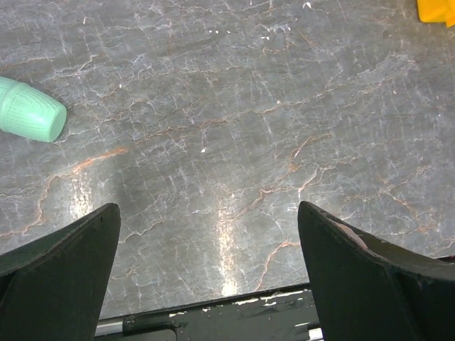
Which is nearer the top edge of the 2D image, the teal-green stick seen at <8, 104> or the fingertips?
The teal-green stick seen at <8, 104>.

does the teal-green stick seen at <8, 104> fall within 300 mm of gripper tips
Yes.

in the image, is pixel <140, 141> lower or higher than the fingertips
Higher.

